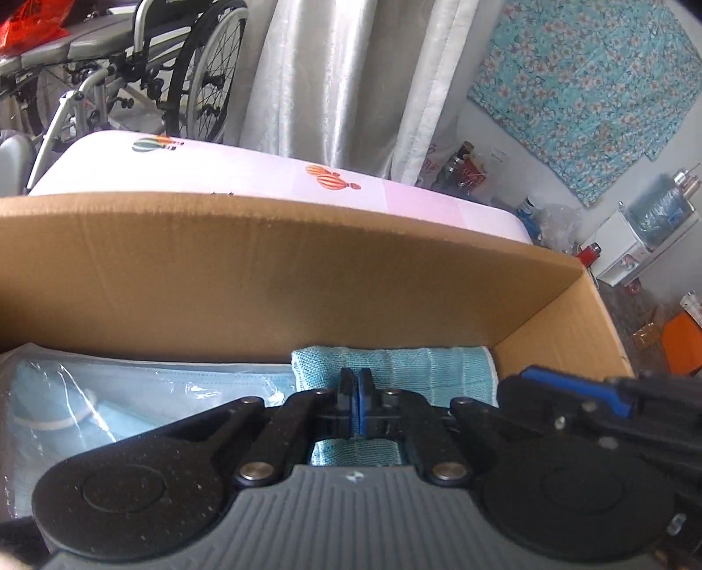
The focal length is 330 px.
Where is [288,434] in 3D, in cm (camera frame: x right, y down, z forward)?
(-1.6, 3.4, 7.4)

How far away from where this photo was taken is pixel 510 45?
2.809 ft

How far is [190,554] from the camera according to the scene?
0.111 feet

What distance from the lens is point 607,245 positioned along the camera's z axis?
1480 mm

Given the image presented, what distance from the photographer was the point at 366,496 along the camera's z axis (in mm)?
52

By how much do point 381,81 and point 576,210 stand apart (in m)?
1.52

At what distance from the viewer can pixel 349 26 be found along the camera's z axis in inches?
16.68

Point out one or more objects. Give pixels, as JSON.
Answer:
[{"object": "brown cardboard box", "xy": [272, 280]}, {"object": "floral cloth", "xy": [592, 78]}, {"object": "folded light blue towel", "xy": [417, 364]}]

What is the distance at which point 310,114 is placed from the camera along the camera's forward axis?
61.5 cm

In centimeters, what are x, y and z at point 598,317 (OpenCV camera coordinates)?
(15.0, 1.2, 15.7)

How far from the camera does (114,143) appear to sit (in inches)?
9.77

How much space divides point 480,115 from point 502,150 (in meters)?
0.22

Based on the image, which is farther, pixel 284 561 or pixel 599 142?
pixel 599 142

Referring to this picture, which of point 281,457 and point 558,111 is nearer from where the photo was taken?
point 281,457

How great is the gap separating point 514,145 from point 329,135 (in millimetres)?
1081

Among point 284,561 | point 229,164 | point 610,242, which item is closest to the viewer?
point 284,561

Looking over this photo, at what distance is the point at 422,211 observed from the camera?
1.176 feet

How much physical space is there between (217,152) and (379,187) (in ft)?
0.61
